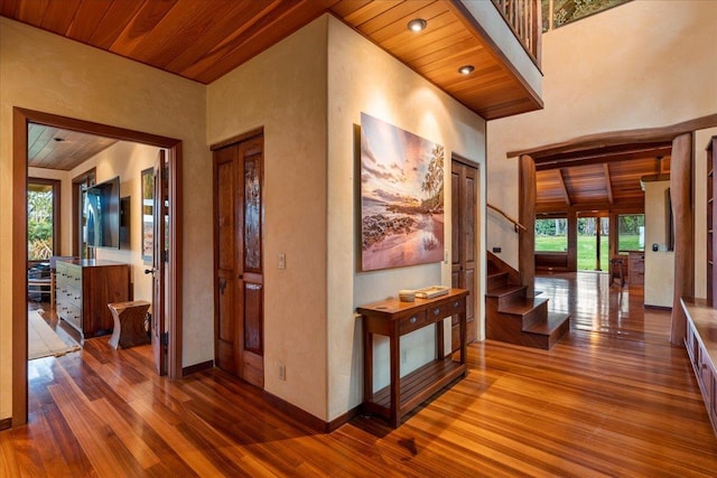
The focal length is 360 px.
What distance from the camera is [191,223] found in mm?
3367

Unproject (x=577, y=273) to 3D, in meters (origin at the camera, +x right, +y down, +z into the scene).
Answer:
(7.37, 1.17, 11.95)

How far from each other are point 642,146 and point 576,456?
474 centimetres

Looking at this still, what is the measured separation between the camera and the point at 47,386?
304 centimetres

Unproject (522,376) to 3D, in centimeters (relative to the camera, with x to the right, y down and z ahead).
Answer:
(153, 129, 332)

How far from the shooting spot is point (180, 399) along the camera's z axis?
9.34ft

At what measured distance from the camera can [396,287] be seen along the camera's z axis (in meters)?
3.01

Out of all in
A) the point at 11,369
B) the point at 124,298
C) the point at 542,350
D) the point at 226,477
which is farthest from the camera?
the point at 124,298

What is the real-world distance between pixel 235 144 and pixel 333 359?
2.14 metres

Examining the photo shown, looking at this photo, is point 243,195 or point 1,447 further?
point 243,195

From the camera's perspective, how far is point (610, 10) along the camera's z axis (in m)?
5.05

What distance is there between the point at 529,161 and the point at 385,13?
3965 mm

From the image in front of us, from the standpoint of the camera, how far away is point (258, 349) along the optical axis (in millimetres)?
3035

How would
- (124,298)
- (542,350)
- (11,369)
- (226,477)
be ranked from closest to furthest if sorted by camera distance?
1. (226,477)
2. (11,369)
3. (542,350)
4. (124,298)

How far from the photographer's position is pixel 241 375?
322 cm

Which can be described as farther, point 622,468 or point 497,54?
point 497,54

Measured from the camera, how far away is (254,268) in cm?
307

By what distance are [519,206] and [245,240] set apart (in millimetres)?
4160

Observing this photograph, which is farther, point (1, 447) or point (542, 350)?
point (542, 350)

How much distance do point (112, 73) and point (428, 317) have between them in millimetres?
3204

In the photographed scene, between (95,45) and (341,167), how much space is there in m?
2.18

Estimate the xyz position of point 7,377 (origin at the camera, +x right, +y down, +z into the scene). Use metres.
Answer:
(-2.36, 0.93, 2.38)

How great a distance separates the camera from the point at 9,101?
239 centimetres
